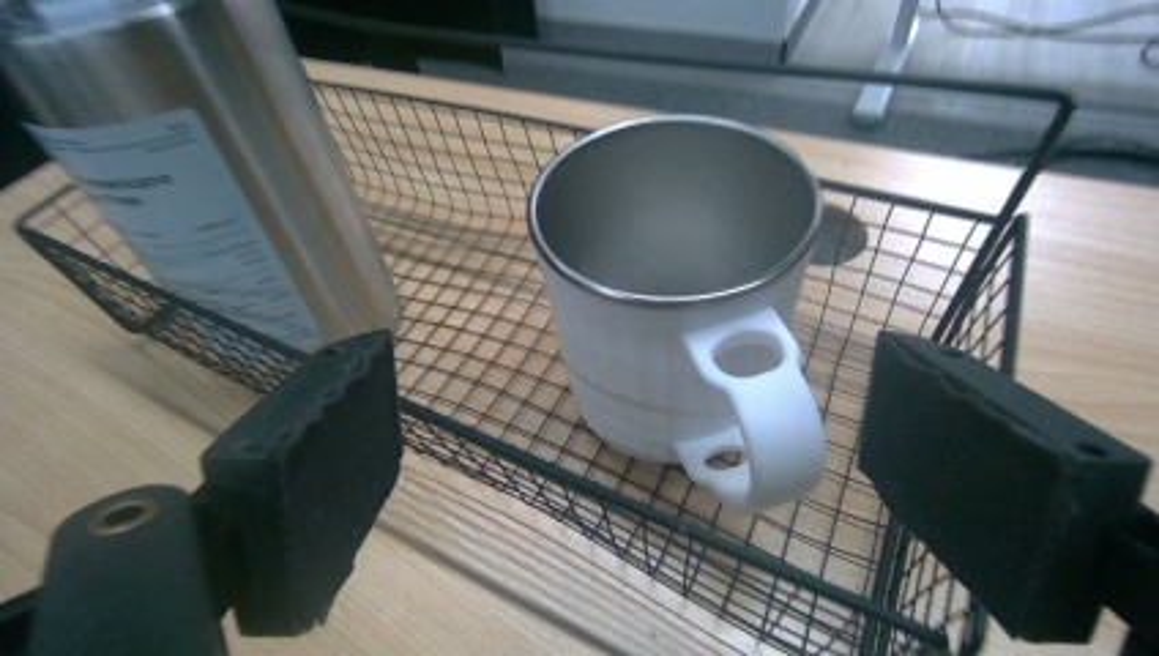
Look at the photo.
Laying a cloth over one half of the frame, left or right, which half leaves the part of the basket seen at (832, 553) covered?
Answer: Right.
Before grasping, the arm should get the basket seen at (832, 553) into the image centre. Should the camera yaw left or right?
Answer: Right.
